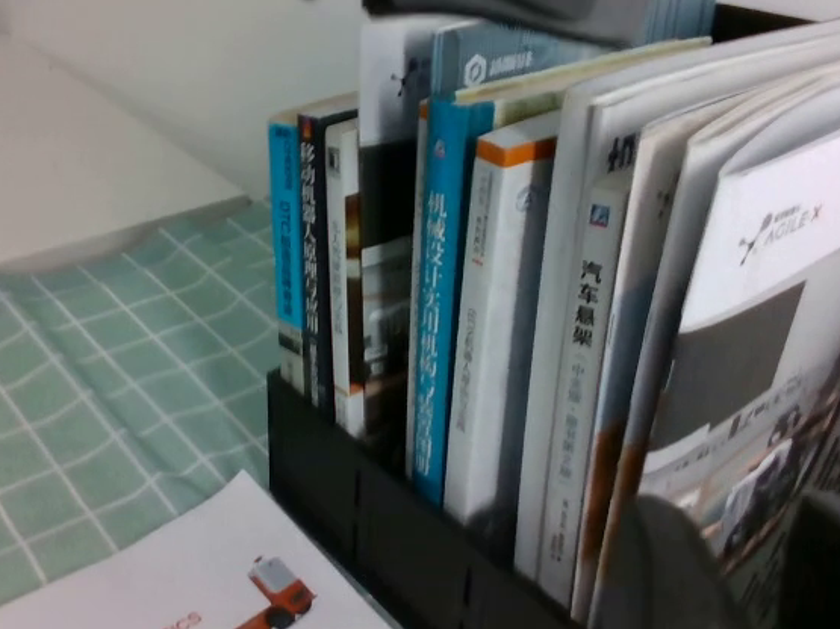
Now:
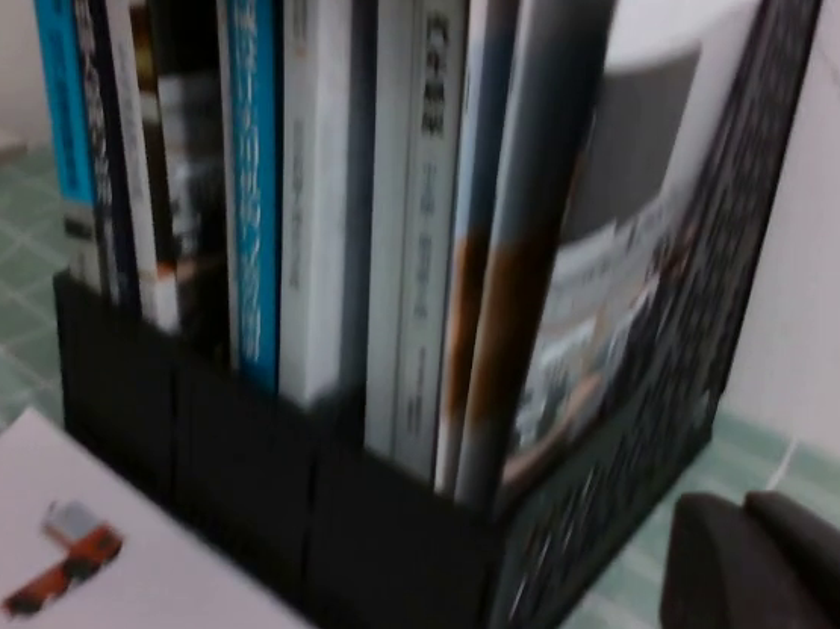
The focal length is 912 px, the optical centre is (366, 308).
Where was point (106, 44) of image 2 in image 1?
[324, 220]
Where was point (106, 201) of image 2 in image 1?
[313, 330]
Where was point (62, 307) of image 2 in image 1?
[274, 399]
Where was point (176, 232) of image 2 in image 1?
[367, 359]
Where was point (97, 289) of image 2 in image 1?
[301, 391]
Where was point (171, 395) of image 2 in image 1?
[357, 490]
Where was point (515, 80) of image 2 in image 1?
[650, 327]
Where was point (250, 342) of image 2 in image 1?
[422, 460]
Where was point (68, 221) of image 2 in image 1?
[282, 335]
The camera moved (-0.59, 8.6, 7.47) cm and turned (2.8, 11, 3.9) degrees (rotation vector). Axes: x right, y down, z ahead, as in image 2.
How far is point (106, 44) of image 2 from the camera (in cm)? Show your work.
Match in image 1: (324, 220)
Lens distortion: small
Corrected for the turn = (324, 220) rotated by (-2.8, -11, -3.9) degrees = (141, 272)
Disparity in y = 272 - 44 = 228 px
Pixels from centre = 272 - 308 = -36 px
Depth = (focal length · move down - pixels from centre · move ahead) / disparity = (912 · 8.6 - (-36) · 7.47) / 228 = (7843.2 - (-268.92)) / 228 = 8112.12 / 228 = 35.6 cm
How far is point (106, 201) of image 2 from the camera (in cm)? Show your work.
Match in image 1: (313, 330)
Lens distortion: small
Corrected for the turn = (313, 330) rotated by (-2.8, -11, -3.9) degrees = (136, 386)
Disparity in y = 386 - 201 = 185 px
Pixels from centre = 386 - 308 = 78 px
Depth = (focal length · move down - pixels from centre · move ahead) / disparity = (912 · 8.6 - 78 · 7.47) / 185 = (7843.2 - 582.66) / 185 = 7260.54 / 185 = 39.2 cm
